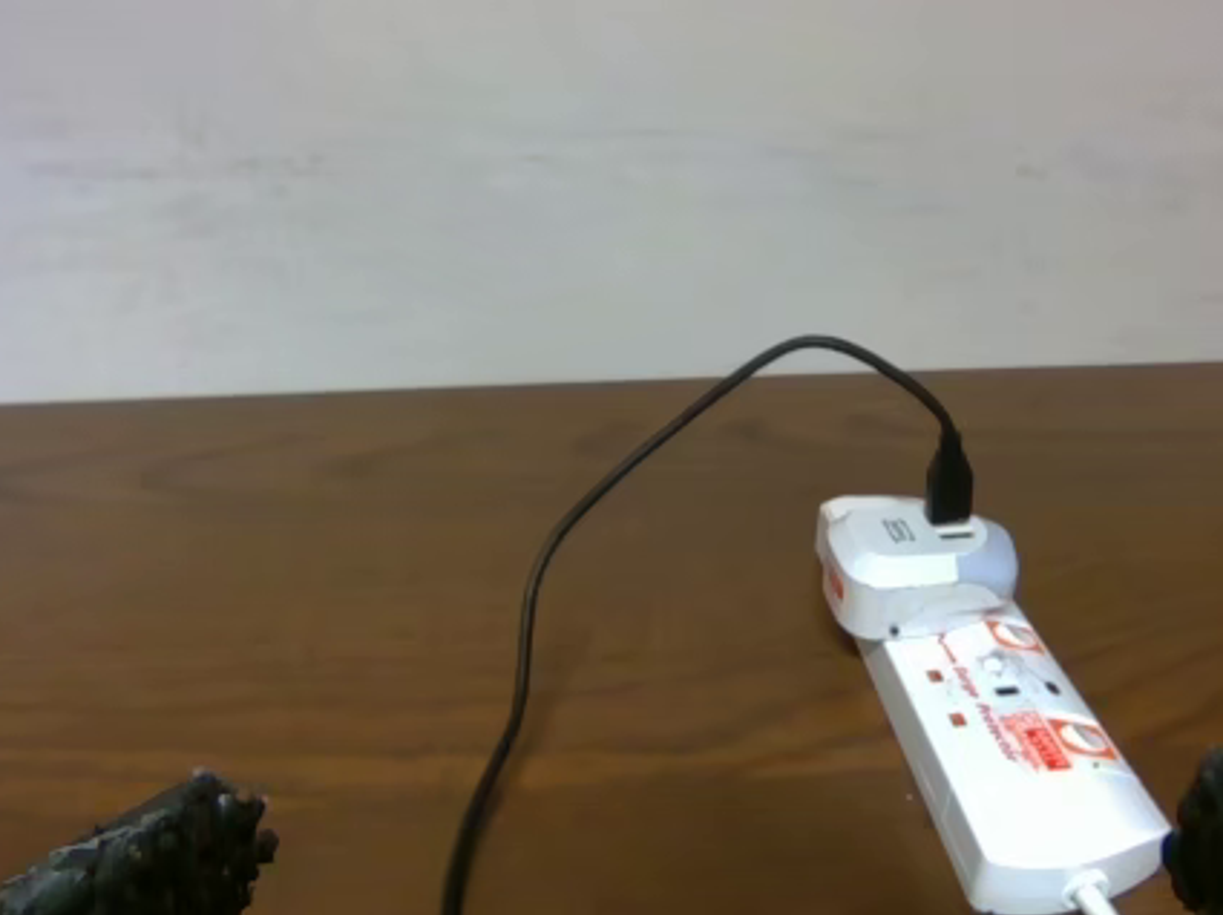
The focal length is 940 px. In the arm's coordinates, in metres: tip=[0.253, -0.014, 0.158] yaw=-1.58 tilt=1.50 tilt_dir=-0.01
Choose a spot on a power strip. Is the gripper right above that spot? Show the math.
Power strip: pixel (1048, 818)
Where the gripper would land: below the picture
Gap right in the picture ≈ 0.108 m
Gap up in the picture ≈ 0.134 m
Picture right, in the arm's axes = (cos(yaw), sin(yaw)) = (cos(-1.58), sin(-1.58)) = (-0.009, -1.000)
Picture up, in the arm's axes = (-sin(yaw), cos(yaw)) = (1.000, -0.009)
Move = gap right × picture right + gap up × picture up = 0.108 × (-0.009, -1.000) + 0.134 × (1.000, -0.009) = (0.133, -0.109) m
New position = tip + move = (0.253, -0.014) + (0.133, -0.109) = (0.386, -0.123) m
Distance to move = √(0.133² + (-0.109)²) = 0.172 m
Lined up (within 0.02 m)? 0.172 ≥ 0.02, so no
